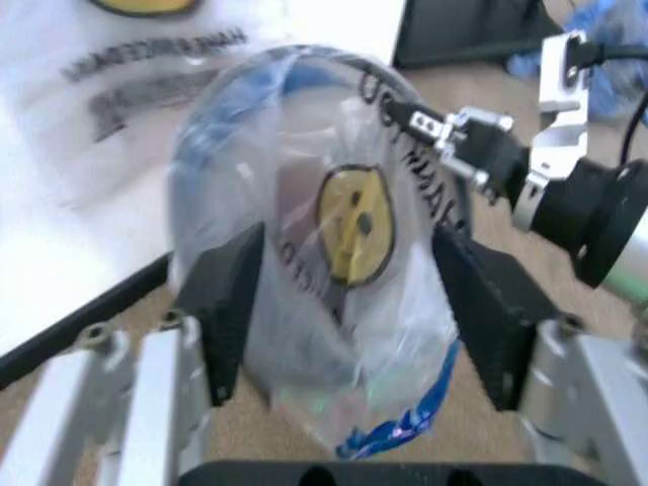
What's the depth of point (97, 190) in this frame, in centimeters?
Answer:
I'd estimate 43.3 cm.
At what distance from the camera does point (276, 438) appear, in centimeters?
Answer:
Point (276, 438) sits about 52.0 cm away.
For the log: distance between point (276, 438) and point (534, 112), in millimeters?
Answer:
The distance is about 1025 mm.
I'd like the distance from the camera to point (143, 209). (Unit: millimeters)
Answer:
Maybe 514 mm.
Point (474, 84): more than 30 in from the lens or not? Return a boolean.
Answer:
True
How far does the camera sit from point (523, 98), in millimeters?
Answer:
Maybe 1038 mm.
